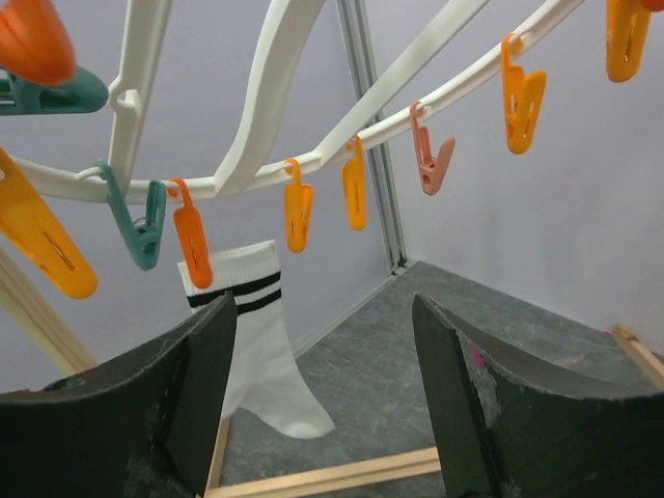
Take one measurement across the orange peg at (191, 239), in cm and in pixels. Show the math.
Physical size ≈ 7.6 cm
Edge pixels: (179, 179), (202, 287)
Apparent size = √((202 − 179)² + (287 − 179)²) = 110 px
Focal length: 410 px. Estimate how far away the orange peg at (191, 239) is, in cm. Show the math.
Depth = focal length × physical size ÷ apparent size = 410 × 7.6 ÷ 110 = 28.3 cm
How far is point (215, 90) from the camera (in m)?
0.557
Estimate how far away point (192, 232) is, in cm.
27.4
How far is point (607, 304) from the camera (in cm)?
56.5
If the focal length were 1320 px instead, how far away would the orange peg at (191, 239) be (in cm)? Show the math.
Depth = focal length × physical size ÷ apparent size = 1320 × 7.6 ÷ 110 = 91.2 cm
